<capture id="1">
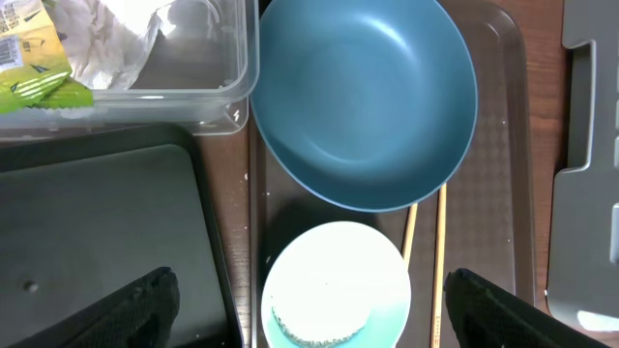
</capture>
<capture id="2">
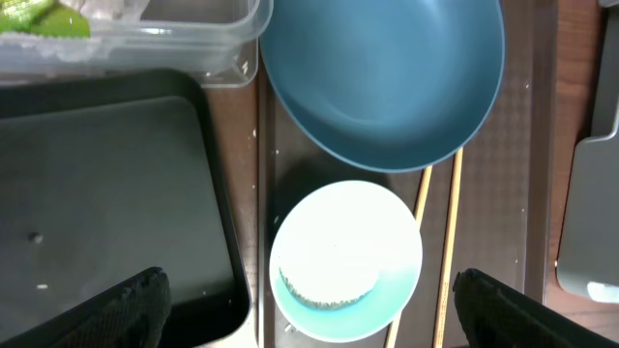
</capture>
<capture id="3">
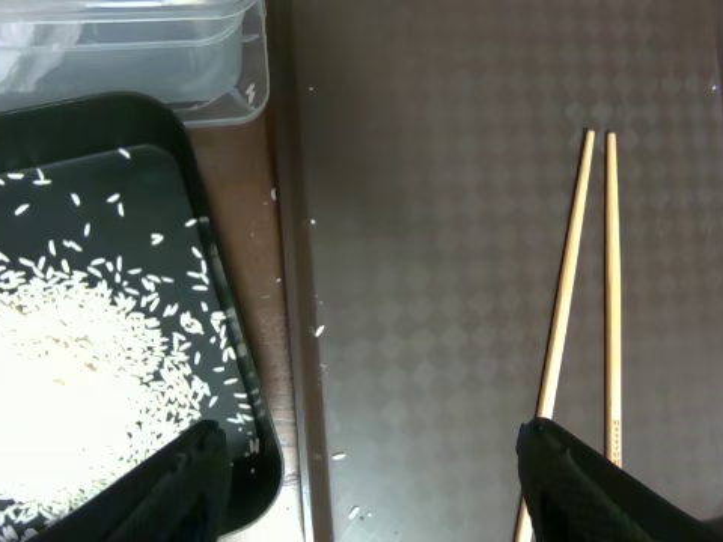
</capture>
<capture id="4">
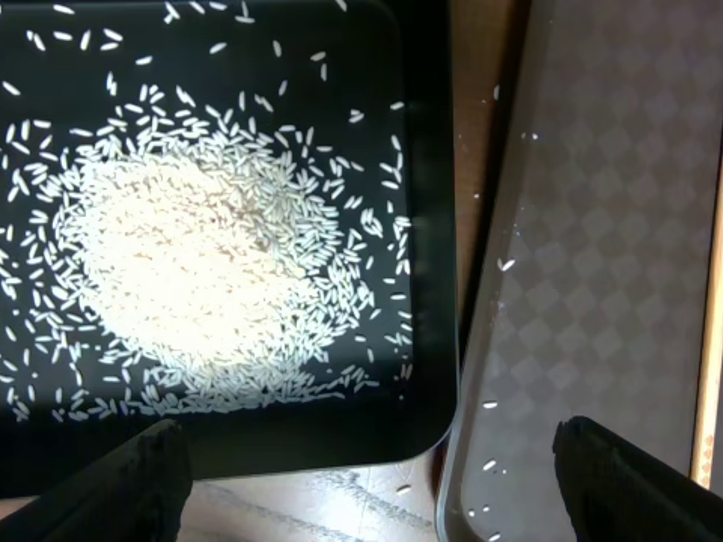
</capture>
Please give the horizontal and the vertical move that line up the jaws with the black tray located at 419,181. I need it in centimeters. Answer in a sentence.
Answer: Move 2.1 cm to the right and 1.7 cm up.
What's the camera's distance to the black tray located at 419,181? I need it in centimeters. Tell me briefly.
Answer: 20.0 cm.
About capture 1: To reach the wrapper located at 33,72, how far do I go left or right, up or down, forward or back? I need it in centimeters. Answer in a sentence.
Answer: Shift 11.9 cm to the left, 5.3 cm up and 6.9 cm forward.
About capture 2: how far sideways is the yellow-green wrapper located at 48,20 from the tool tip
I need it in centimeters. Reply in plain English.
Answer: For the yellow-green wrapper located at 48,20: 10.5 cm to the left.
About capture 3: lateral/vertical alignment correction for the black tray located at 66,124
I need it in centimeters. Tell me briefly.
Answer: About 12.6 cm to the left and 3.9 cm up.
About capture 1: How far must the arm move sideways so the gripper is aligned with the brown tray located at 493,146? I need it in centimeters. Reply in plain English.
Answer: Roughly 20.0 cm to the right for the brown tray located at 493,146.
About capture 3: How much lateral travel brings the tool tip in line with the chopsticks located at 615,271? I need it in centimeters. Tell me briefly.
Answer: Looks like 14.6 cm to the right.
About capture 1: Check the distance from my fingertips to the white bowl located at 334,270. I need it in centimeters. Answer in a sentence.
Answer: It's 18.5 cm.
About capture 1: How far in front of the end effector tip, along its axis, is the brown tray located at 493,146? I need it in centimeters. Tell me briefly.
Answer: About 25.1 cm, forward only.
